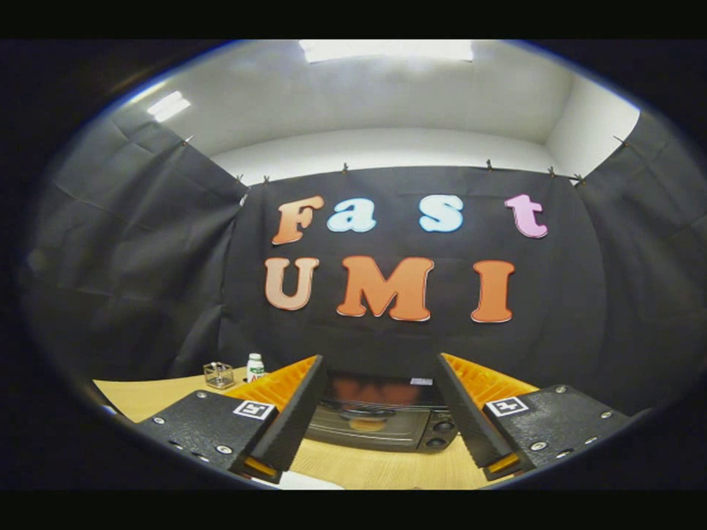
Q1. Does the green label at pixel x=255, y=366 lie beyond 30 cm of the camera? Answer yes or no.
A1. yes

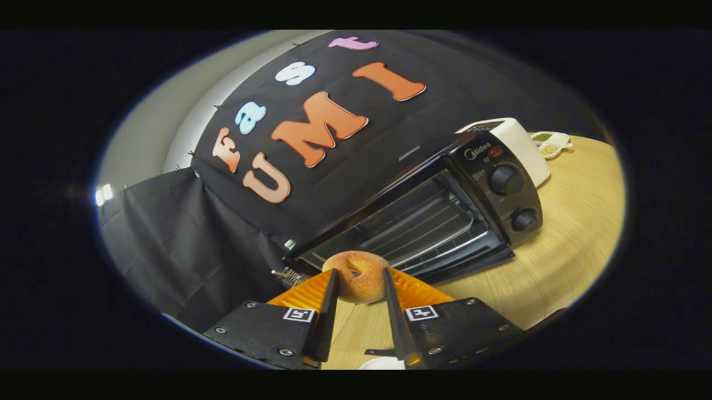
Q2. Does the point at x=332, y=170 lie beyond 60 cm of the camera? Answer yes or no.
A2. yes

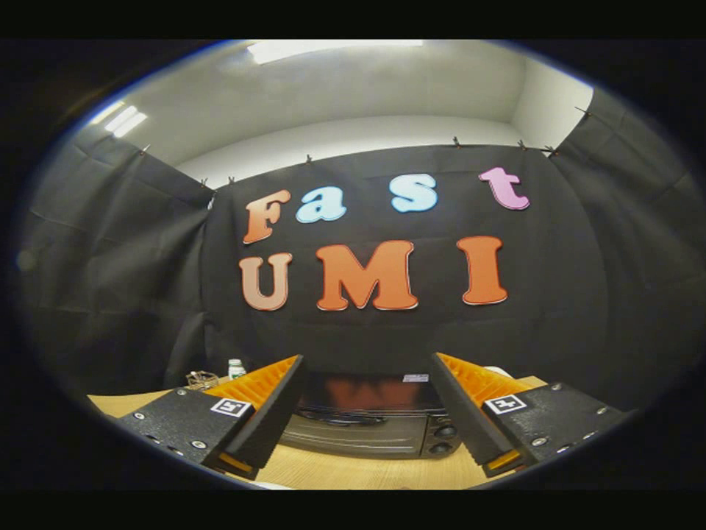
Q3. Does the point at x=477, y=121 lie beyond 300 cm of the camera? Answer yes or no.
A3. no

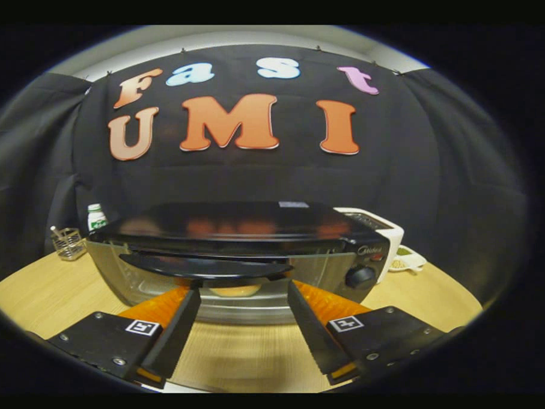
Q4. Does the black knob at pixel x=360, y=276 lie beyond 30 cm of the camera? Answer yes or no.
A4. no

